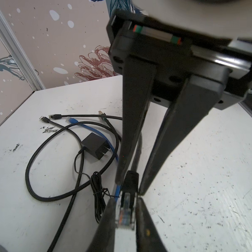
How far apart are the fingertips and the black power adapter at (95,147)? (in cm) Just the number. 20.2
